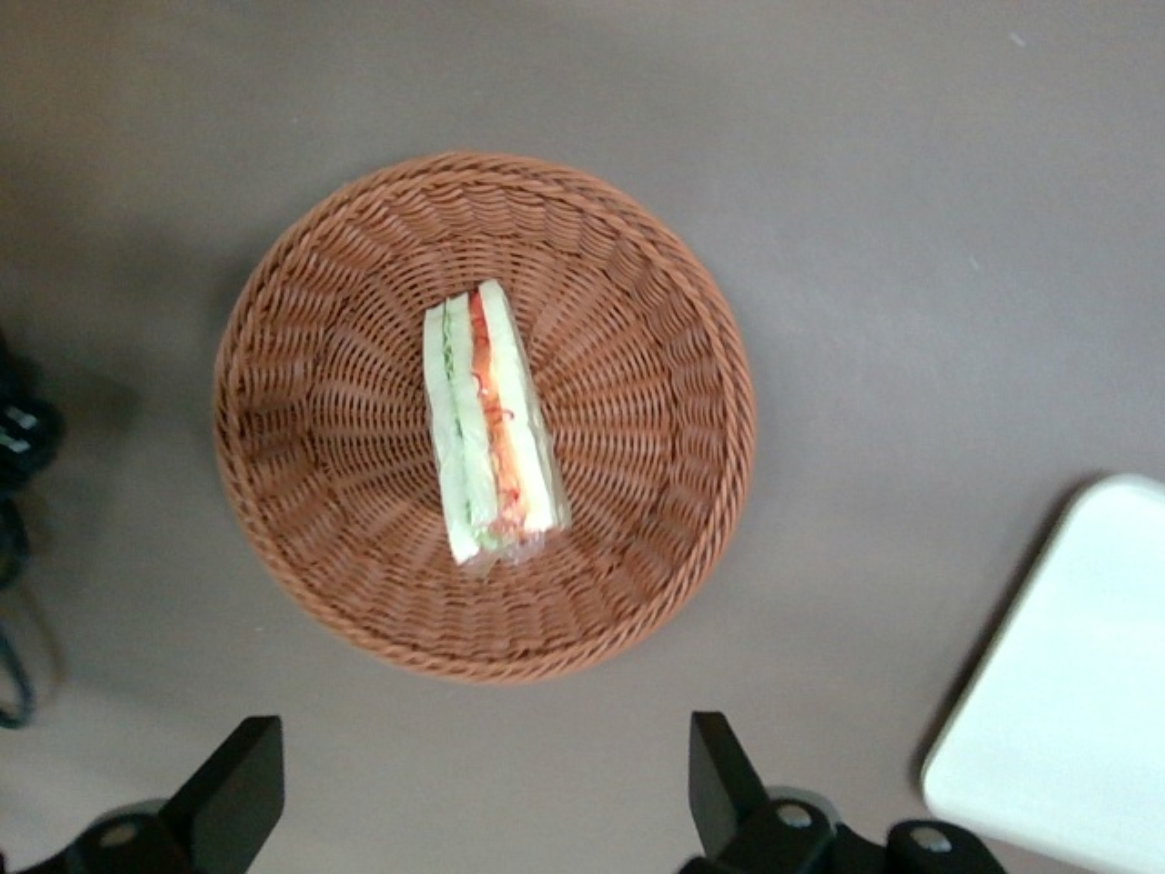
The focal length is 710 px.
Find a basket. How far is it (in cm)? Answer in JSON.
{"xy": [310, 328], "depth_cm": 40.0}
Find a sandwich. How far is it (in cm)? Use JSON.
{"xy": [490, 430], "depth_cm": 33.7}
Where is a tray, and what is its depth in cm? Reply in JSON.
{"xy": [1073, 692], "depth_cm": 48.4}
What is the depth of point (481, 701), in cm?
48.3
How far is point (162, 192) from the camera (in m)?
0.404
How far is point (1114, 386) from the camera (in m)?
0.436
